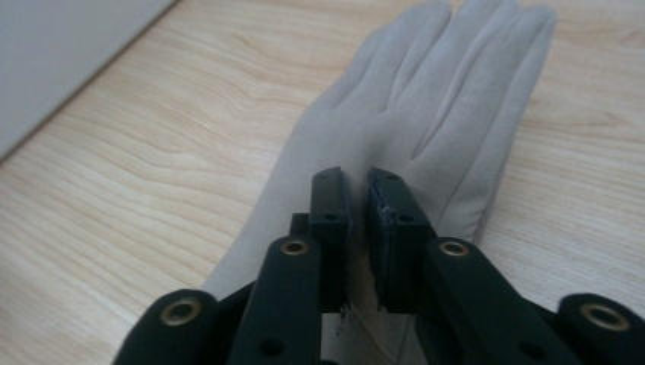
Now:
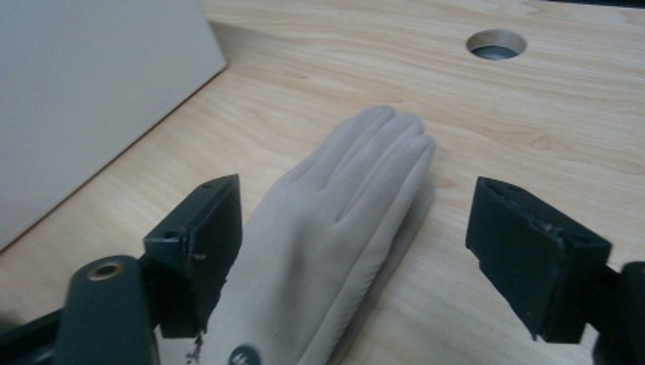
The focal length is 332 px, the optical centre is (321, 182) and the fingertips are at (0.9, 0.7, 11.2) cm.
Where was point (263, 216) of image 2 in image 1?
[300, 162]
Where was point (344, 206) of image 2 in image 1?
[424, 131]
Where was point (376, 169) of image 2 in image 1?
[463, 72]
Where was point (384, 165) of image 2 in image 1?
[476, 63]
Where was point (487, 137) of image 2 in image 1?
[563, 41]
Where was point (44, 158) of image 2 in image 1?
out of view
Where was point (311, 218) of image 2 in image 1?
[377, 153]
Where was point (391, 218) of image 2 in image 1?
[495, 143]
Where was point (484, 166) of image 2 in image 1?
[567, 75]
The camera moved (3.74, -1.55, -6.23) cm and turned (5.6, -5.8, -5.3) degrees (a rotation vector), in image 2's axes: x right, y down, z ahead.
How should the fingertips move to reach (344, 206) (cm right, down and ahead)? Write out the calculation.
In image 1: (424, 131)
Lens distortion: small
Corrected for the turn = (424, 131) rotated by (-5.6, 5.8, 5.3) degrees = (464, 174)
Disparity in x = 464 - 344 = 120 px
Pixels from centre = 464 - 321 = 143 px
Depth = (focal length · move right - pixels from centre · move ahead) / disparity = (332 · 3.74 - 143 · (-6.23)) / 120 = (1241.68 - (-890.89)) / 120 = 2132.57 / 120 = 17.8 cm
Right of the camera = (x - centre x) · depth / focal length = (344 - 321) · 17.8 / 332 = 1.2 cm
Down from the camera = (y - centre y) · depth / focal length = (206 - 182) · 17.8 / 332 = 1.3 cm
From the fingertips = (right, down, depth) - fingertips = (1.2, 1.3, 17.8) - (0.9, 0.7, 11.2) = (0.3, 0.6, 6.6) cm
Between the fingers? no
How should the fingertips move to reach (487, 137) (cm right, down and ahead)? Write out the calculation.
In image 1: (563, 41)
Lens distortion: small
Corrected for the turn = (563, 41) rotated by (-5.6, 5.8, 5.3) degrees = (621, 93)
Disparity in x = 621 - 487 = 134 px
Pixels from centre = 621 - 321 = 300 px
Depth = (focal length · move right - pixels from centre · move ahead) / disparity = (332 · 3.74 - 300 · (-6.23)) / 134 = (1241.68 - (-1869)) / 134 = 3110.68 / 134 = 23.2 cm
Right of the camera = (x - centre x) · depth / focal length = (487 - 321) · 23.2 / 332 = 11.6 cm
Down from the camera = (y - centre y) · depth / focal length = (137 - 182) · 23.2 / 332 = -3.1 cm
From the fingertips = (right, down, depth) - fingertips = (11.6, -3.1, 23.2) - (0.9, 0.7, 11.2) = (10.7, -3.8, 12.0) cm
Between the fingers? no
